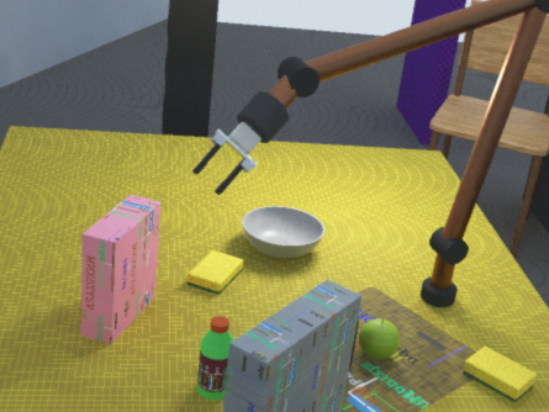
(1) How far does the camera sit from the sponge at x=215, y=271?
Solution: 1.77 m
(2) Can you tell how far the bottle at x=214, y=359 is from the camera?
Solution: 1.42 m
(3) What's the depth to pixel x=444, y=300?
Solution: 1.77 m
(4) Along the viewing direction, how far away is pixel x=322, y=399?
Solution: 1.26 m
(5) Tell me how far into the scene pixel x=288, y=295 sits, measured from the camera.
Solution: 1.77 m
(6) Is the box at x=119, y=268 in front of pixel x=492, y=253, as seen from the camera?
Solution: yes
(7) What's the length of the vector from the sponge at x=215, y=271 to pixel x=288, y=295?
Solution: 0.15 m
